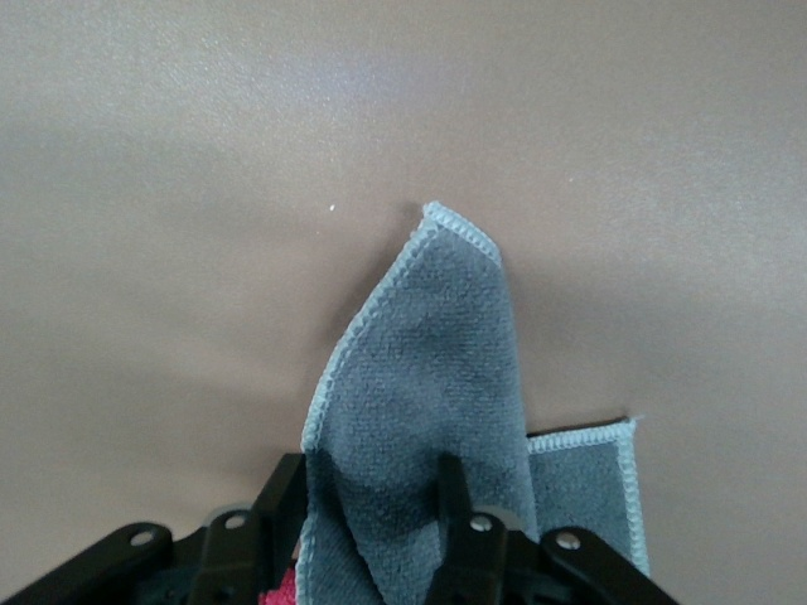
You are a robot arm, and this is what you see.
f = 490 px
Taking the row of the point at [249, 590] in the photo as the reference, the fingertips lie above it.
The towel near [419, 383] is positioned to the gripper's right.
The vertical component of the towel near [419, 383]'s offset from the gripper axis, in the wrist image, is 1.4 inches up.
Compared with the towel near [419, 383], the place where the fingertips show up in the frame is lower.
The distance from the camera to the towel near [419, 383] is 5.9 inches.
